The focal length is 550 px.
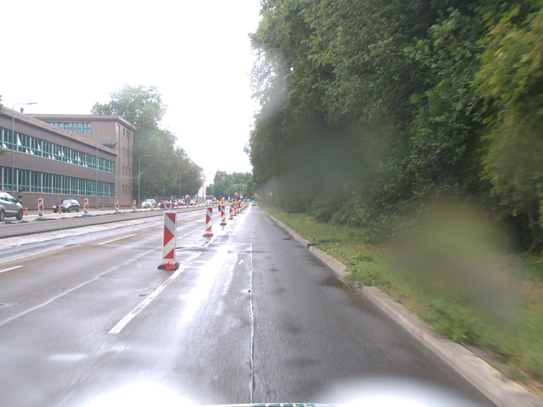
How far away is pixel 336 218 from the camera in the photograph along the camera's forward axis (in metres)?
28.4

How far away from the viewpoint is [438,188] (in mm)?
13736

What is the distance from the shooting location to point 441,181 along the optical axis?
1563 cm

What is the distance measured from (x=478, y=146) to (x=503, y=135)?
437cm

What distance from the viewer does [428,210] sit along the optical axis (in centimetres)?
1444

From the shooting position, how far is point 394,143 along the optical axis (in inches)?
602

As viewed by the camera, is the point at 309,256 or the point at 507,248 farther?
the point at 309,256

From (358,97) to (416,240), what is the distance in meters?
4.06

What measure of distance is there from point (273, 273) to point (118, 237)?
36.7ft

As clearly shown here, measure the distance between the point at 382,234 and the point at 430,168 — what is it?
2.73 m

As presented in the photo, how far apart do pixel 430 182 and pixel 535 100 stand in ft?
21.0

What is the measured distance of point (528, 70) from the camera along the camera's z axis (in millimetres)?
7543

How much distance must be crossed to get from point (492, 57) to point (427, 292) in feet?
12.0

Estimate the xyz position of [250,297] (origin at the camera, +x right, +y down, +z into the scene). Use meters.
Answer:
(-0.33, 1.46, 8.90)

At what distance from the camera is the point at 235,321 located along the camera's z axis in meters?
7.19

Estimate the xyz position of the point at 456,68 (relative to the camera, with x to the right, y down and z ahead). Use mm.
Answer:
(4817, -3341, 14247)

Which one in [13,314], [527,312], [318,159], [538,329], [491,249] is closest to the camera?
[538,329]

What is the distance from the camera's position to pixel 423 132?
13.7 meters

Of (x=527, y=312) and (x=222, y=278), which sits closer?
(x=527, y=312)

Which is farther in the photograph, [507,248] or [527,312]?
[507,248]

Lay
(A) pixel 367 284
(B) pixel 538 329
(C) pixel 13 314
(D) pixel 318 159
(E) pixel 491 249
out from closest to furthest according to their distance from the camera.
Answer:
(B) pixel 538 329, (C) pixel 13 314, (A) pixel 367 284, (E) pixel 491 249, (D) pixel 318 159

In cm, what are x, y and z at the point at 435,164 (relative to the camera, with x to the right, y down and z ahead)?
(408, -93, 1365)

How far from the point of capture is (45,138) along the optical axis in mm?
69584
